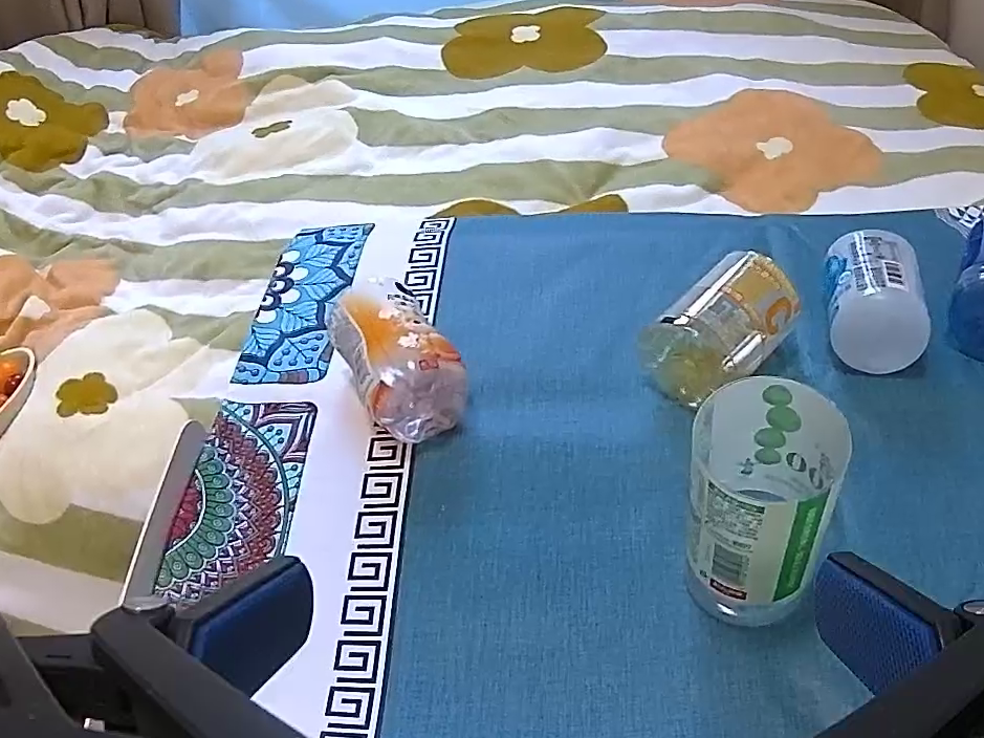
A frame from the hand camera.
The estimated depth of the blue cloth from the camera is 415mm.
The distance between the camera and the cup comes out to 283mm.
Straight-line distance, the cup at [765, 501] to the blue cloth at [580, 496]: 149mm.
